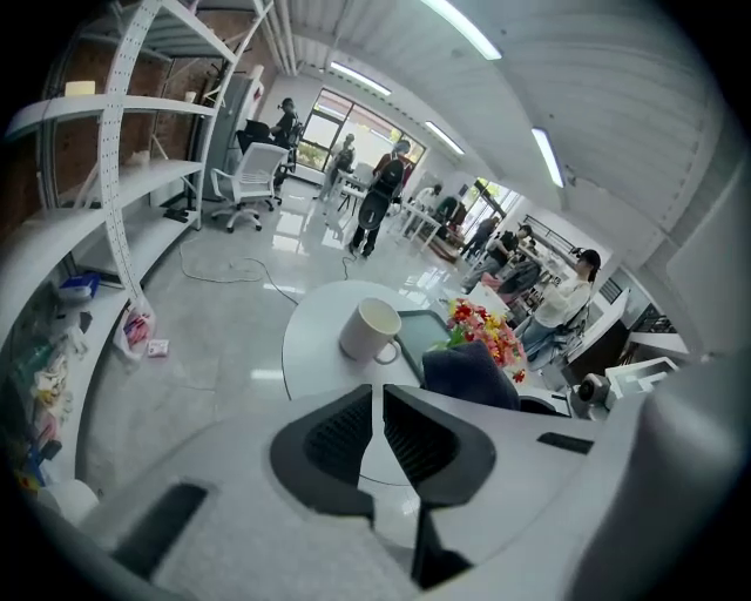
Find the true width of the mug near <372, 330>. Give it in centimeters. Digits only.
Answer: 9.6
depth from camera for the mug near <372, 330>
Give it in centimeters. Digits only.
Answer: 26.9
